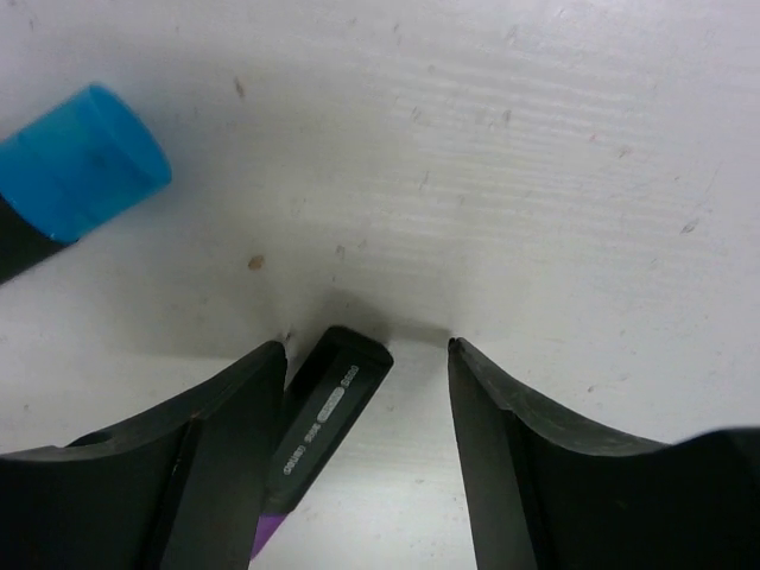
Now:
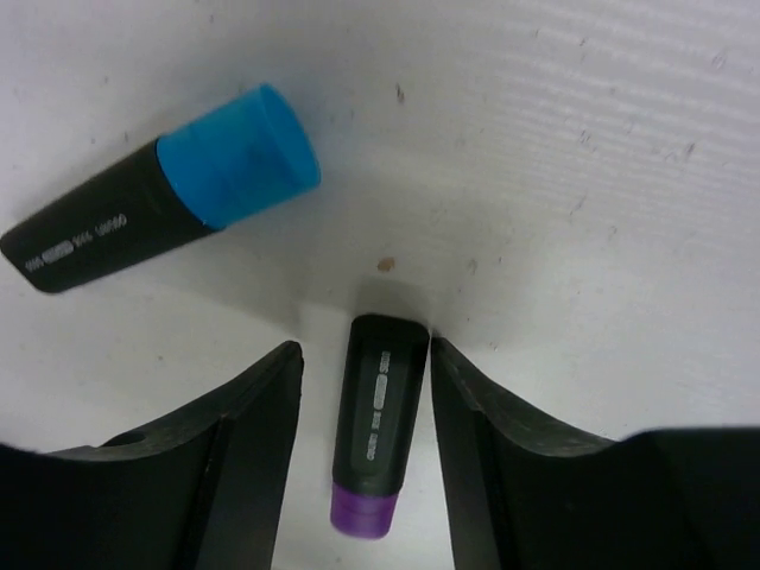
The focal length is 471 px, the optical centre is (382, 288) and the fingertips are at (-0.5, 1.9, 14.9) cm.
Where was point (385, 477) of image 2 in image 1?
[291, 494]
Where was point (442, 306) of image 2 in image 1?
[321, 297]
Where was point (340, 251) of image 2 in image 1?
[207, 255]
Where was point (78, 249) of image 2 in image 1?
out of view
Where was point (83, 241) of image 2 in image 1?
out of view
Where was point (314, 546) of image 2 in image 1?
out of view
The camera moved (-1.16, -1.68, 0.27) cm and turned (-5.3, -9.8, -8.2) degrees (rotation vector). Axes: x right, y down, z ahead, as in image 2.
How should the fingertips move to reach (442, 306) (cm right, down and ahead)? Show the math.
Match in image 1: (321, 297)
Lens distortion: small
With the camera's turn undone = (321, 297) rotated by (5.3, 9.8, 8.2) degrees = (404, 250)
Parallax in y = 250 - 306 = -56 px
Pixels from centre = 250 - 288 = -38 px
Depth = (focal length × move down - pixels from centre × move ahead) / parallax = (471 × (-1.68) - (-38) × 0.27) / (-56) = (-791.28 - (-10.26)) / (-56) = -781.02 / (-56) = 13.9 cm
Right of the camera = (x - centre x) × depth / focal length = (442 - 382) × 13.9 / 471 = 1.8 cm
Down from the camera = (y - centre y) × depth / focal length = (306 - 288) × 13.9 / 471 = 0.5 cm
From the fingertips = (right, down, depth) - fingertips = (1.8, 0.5, 13.9) - (-0.5, 1.9, 14.9) = (2.3, -1.4, -1.0) cm
Would the fingertips close on that exact spot? maybe
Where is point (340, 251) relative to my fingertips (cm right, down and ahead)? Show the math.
Match in image 1: (207, 255)
Lens distortion: small
With the camera's turn undone = (207, 255) rotated by (5.3, 9.8, 8.2) degrees = (301, 195)
Parallax in y = 195 - 251 = -56 px
Pixels from centre = 195 - 288 = -93 px
Depth = (focal length × move down - pixels from centre × move ahead) / parallax = (471 × (-1.68) - (-93) × 0.27) / (-56) = (-791.28 - (-25.11)) / (-56) = -766.17 / (-56) = 13.7 cm
Right of the camera = (x - centre x) × depth / focal length = (340 - 382) × 13.7 / 471 = -1.2 cm
Down from the camera = (y - centre y) × depth / focal length = (251 - 288) × 13.7 / 471 = -1.1 cm
From the fingertips = (right, down, depth) - fingertips = (-1.2, -1.1, 13.7) - (-0.5, 1.9, 14.9) = (-0.7, -3.0, -1.2) cm
Would the fingertips close on that exact spot? no
